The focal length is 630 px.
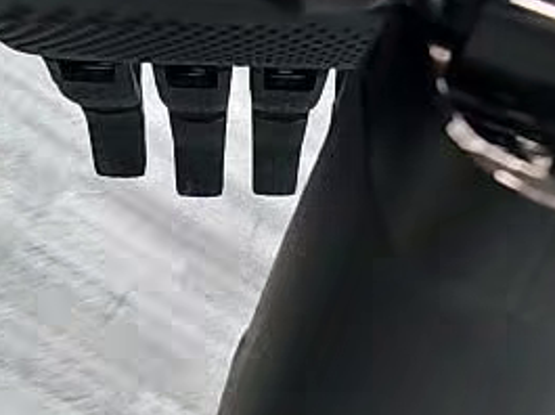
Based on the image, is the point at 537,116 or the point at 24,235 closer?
the point at 537,116

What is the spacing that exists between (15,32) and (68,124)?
22.99 inches

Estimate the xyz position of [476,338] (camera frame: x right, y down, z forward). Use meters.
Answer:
(0.018, 0.012, 0.060)

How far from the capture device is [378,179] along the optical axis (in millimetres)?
61

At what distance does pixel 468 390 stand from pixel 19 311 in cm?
56.2

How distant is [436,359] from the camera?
0.201ft

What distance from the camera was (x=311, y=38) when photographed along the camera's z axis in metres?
0.074

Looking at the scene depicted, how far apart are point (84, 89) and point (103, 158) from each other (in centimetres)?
3.6

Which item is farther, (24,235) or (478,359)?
(24,235)

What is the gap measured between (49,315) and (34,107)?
20.5 centimetres

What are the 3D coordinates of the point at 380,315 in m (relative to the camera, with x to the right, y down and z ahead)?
(0.010, 0.010, 0.062)

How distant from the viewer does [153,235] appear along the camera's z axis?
63.0 centimetres

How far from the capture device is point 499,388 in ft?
0.201

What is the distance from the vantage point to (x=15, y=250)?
1.890ft

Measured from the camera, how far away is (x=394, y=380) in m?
0.063

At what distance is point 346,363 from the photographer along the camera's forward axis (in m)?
0.065

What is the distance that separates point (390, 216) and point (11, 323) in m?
0.562

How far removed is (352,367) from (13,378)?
0.548 metres

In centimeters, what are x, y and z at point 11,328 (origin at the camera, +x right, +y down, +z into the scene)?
(-23.2, 10.5, 55.6)

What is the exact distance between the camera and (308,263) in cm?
7.0
